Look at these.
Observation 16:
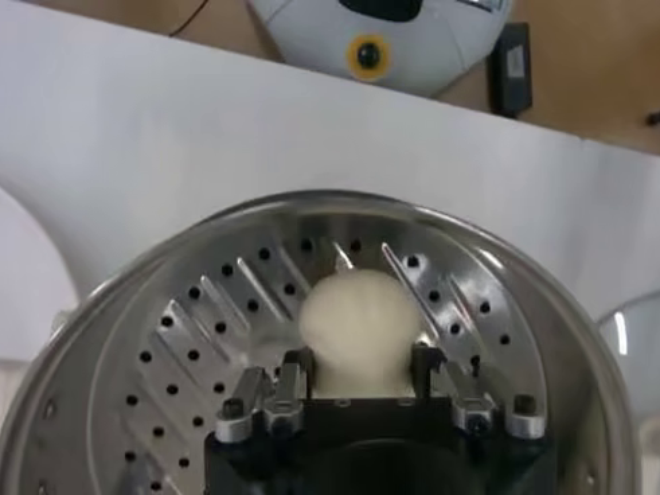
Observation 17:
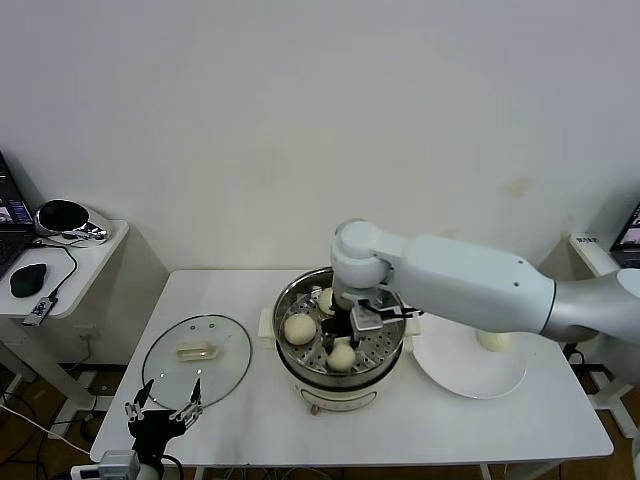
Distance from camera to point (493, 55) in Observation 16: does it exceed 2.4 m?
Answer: no
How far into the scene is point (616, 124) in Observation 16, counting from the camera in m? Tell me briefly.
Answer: About 1.173 m.
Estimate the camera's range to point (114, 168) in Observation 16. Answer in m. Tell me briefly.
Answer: Roughly 0.386 m.
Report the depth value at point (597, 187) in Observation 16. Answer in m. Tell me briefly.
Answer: 0.424 m from the camera.
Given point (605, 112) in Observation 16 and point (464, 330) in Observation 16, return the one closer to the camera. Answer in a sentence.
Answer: Point (464, 330) in Observation 16 is nearer the lens.
